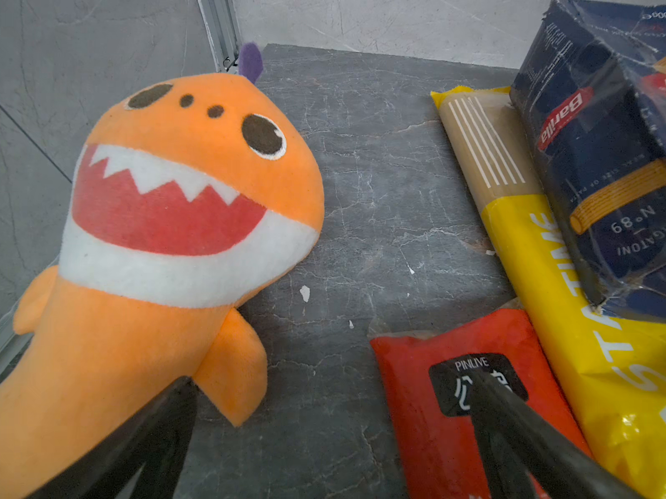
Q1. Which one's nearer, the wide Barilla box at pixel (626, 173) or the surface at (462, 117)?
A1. The wide Barilla box at pixel (626, 173)

